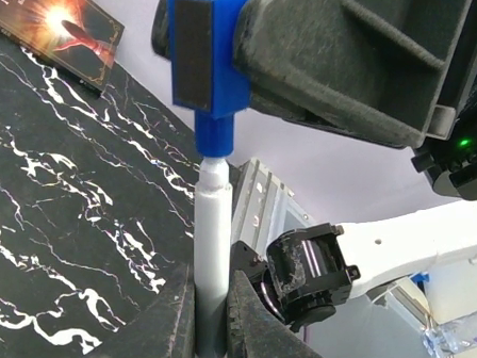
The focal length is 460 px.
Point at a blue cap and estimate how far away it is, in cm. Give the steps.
Pixel: (211, 90)
Opposite edges: (171, 73), (241, 73)
Apparent size = 241 - 171 = 70 px
Real size ≈ 1.4 cm
Distance from the camera = focal length · real size / apparent size = 460 · 1.4 / 70 = 9.2 cm
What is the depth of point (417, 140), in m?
0.132
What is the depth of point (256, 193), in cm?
69.7
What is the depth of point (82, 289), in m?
0.406
